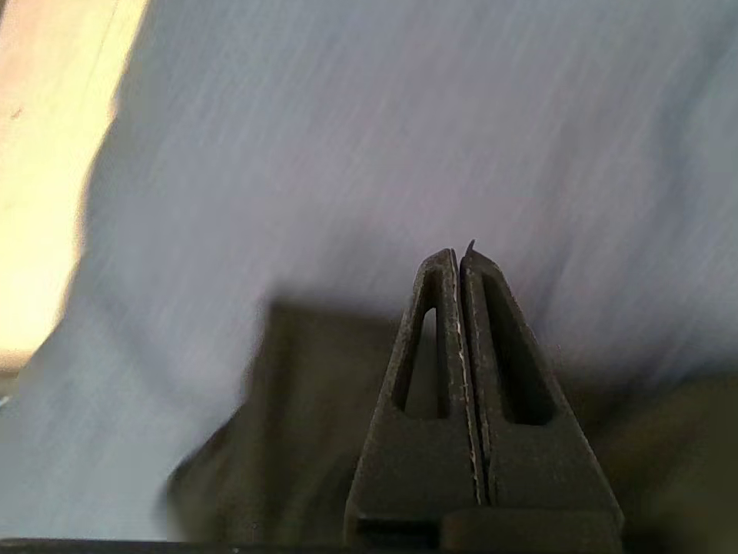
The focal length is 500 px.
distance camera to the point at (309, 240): 18.0 cm
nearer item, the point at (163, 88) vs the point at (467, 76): the point at (467, 76)
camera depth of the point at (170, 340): 19.3 cm
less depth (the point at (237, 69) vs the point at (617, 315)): the point at (617, 315)
